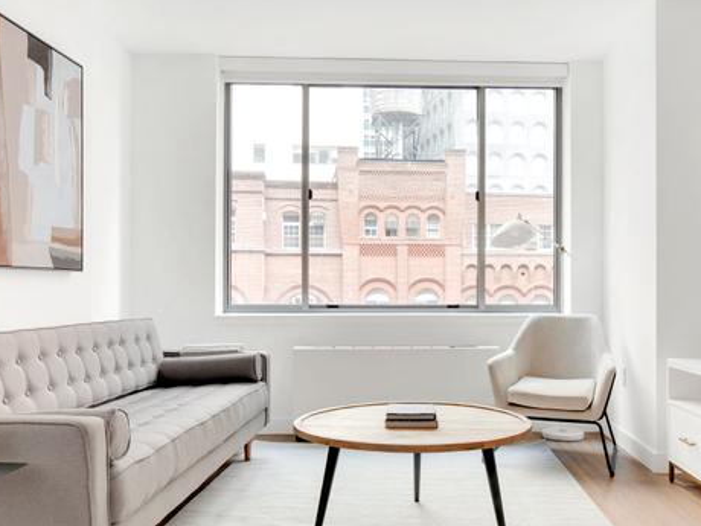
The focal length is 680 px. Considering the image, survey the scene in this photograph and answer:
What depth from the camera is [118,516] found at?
212cm

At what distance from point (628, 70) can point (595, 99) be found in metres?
0.60

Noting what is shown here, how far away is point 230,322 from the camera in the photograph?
482cm

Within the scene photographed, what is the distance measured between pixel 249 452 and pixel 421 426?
158 cm

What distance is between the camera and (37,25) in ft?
11.5

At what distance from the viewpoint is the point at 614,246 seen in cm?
448

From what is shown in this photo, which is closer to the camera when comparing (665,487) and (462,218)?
(665,487)

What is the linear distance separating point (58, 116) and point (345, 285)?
2.24 m

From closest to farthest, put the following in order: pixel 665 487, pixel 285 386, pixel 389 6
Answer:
1. pixel 665 487
2. pixel 389 6
3. pixel 285 386

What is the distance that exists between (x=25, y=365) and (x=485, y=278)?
321 cm

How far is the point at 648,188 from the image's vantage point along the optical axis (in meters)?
3.83

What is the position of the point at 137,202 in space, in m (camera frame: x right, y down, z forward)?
(-1.47, -0.42, 4.88)

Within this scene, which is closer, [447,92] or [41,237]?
[41,237]

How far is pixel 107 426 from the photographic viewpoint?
83.6 inches

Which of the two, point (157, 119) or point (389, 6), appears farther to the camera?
point (157, 119)

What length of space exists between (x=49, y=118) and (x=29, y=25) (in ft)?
1.42

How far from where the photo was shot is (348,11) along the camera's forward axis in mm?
4124

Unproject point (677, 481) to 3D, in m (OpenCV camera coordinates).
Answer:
(1.72, 1.15, 3.44)

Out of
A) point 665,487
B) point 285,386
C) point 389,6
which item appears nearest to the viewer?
point 665,487

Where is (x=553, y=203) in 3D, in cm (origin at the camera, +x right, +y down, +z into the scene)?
(153, -45, 506)

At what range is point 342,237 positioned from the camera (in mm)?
5088

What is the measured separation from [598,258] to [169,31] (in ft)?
10.7

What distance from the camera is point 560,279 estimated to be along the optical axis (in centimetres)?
499
